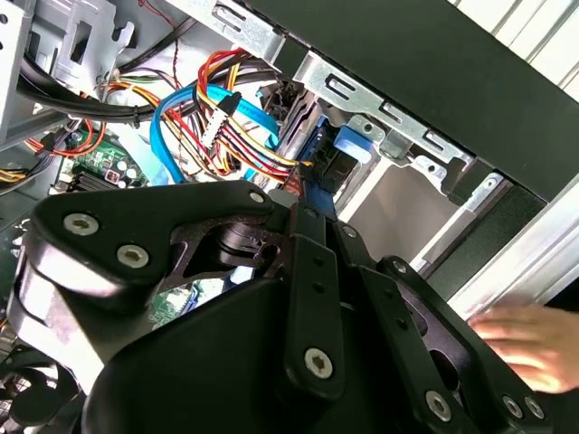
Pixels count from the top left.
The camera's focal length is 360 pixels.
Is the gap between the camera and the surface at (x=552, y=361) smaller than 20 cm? no
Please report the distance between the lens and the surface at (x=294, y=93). 26.4 cm
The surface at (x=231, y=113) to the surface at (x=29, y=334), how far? 10.0 cm
